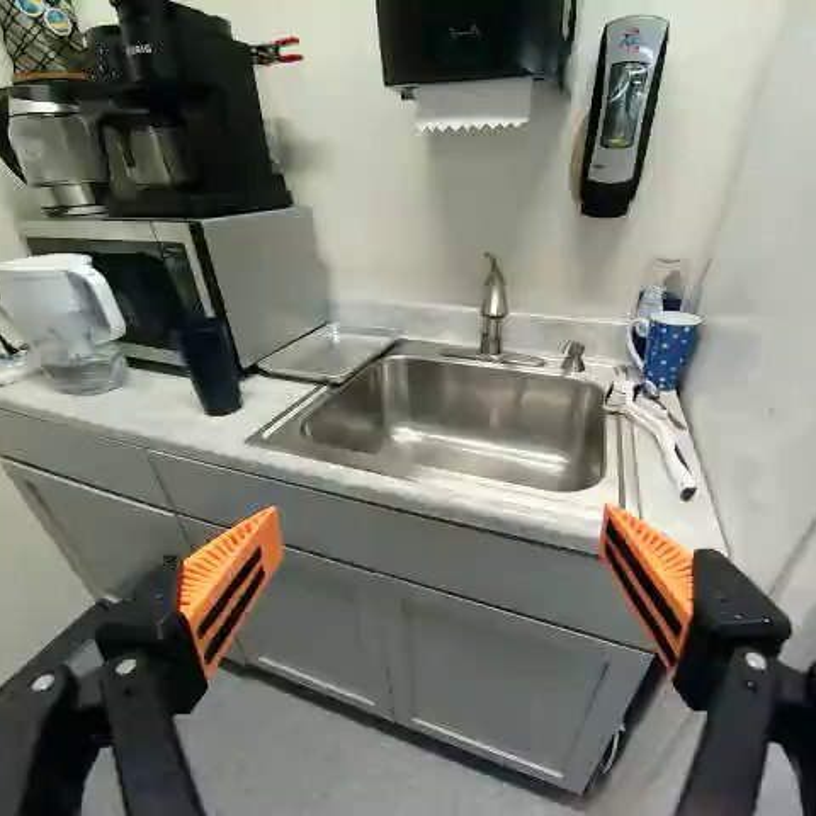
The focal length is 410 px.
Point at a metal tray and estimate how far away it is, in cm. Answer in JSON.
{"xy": [328, 356], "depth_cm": 95.3}
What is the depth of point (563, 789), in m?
0.881
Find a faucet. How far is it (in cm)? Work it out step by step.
Location: (495, 301)
Endpoints: (492, 354), (496, 263)
Size in the image = √((496 − 492)² + (354 − 263)²) = 91 px
Actual size ≈ 20.2 cm
Depth = focal length × actual size ÷ size in the image = 410 × 20.2 ÷ 91 = 91.0 cm
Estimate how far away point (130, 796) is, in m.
0.076
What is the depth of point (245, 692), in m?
1.042
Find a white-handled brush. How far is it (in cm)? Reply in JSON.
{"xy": [619, 395], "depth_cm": 76.5}
